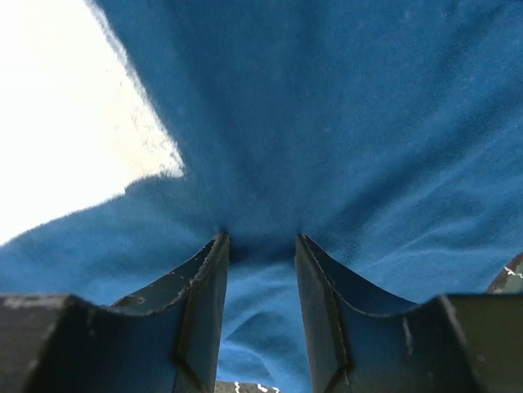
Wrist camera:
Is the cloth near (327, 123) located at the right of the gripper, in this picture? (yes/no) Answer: Yes.
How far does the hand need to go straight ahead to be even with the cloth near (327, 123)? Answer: 2.2 centimeters.
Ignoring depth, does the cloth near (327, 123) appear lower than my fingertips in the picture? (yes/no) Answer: No.
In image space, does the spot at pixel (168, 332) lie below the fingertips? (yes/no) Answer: Yes.
